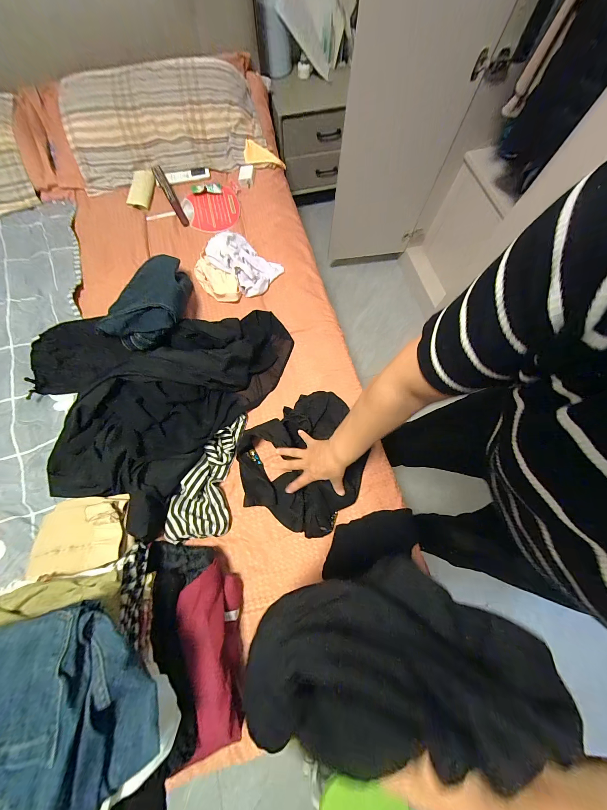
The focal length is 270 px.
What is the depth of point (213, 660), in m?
0.485
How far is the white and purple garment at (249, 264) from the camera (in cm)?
83.5
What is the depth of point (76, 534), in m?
0.535
